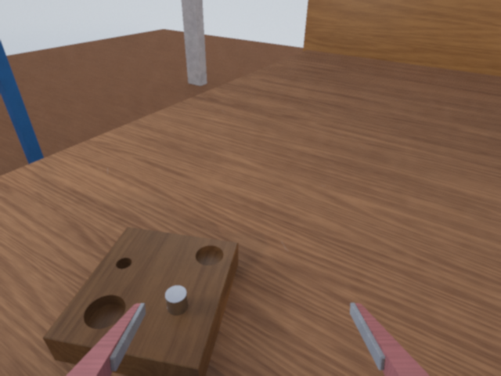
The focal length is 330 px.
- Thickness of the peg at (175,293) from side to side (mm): 11 millimeters
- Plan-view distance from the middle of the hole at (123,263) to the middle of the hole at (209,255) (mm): 54 millimeters
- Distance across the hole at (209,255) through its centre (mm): 18 millimeters
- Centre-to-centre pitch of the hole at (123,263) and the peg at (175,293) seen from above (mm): 51 millimeters
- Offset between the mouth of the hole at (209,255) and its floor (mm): 5 millimeters
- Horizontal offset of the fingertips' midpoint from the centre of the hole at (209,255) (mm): 61 millimeters
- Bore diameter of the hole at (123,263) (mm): 10 millimeters
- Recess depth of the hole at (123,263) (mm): 6 millimeters
